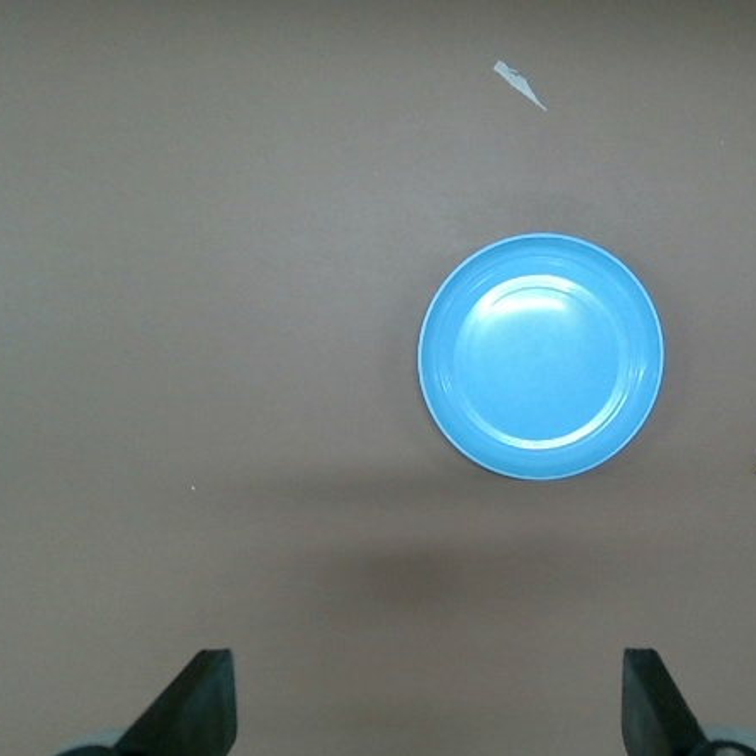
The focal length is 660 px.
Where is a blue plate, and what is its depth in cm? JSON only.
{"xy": [542, 357], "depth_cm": 54.5}
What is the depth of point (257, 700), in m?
0.579
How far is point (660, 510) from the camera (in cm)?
57.2
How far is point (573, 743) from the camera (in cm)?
59.3
